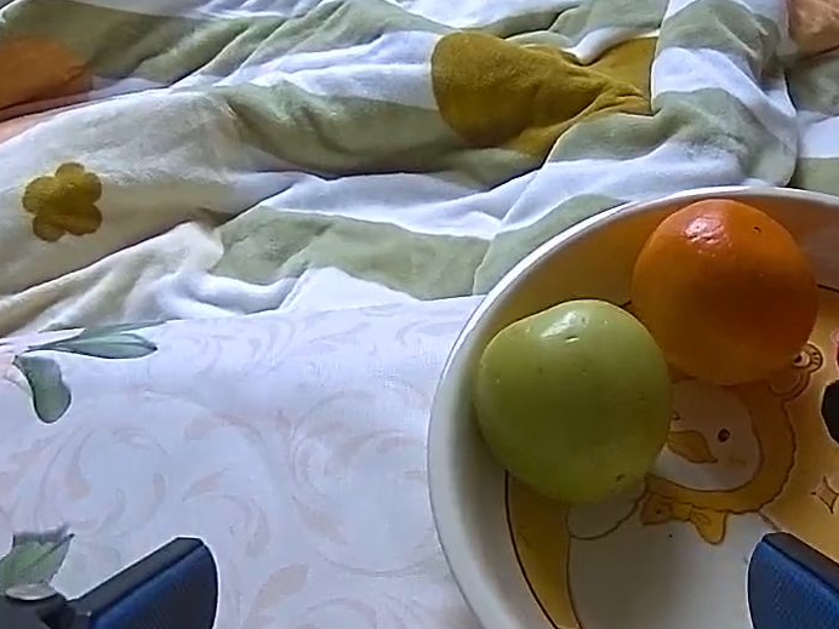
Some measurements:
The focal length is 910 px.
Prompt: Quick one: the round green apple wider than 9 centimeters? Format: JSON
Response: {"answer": false}

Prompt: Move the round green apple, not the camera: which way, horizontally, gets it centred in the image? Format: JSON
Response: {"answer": "left"}

